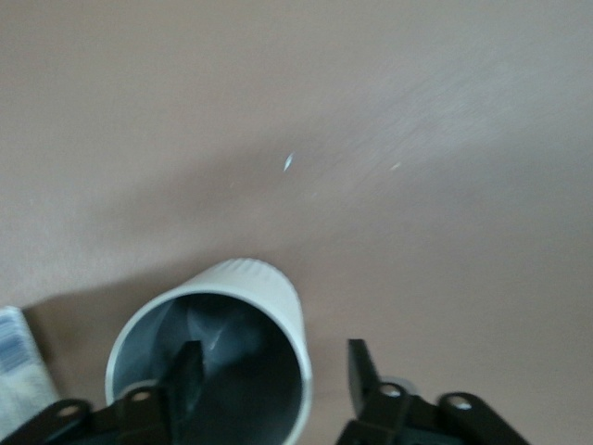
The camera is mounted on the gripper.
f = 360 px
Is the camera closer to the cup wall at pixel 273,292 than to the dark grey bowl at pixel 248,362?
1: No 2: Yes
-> 2
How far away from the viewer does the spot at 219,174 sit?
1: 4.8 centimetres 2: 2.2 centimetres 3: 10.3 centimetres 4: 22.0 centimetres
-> 4
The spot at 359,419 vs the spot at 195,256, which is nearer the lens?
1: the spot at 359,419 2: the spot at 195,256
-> 1
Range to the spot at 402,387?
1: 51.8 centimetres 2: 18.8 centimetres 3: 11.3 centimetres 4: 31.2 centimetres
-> 3
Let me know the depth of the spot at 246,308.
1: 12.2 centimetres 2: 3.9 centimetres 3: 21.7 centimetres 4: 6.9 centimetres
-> 3
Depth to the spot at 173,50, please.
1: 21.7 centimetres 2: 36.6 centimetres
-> 1
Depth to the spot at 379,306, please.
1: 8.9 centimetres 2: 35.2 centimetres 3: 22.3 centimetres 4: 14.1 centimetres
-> 3
